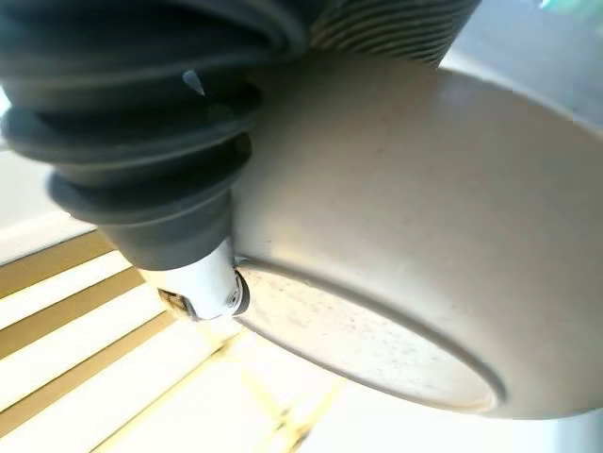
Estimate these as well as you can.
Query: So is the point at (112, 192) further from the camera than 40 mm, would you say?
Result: yep
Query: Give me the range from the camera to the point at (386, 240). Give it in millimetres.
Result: About 83 mm.
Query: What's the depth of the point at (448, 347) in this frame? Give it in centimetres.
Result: 9.2 cm or so.
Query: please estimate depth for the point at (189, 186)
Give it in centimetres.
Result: 7.6 cm.
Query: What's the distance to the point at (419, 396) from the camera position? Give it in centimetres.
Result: About 18.9 cm from the camera.
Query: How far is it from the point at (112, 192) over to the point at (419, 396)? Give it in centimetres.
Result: 20.4 cm or so.
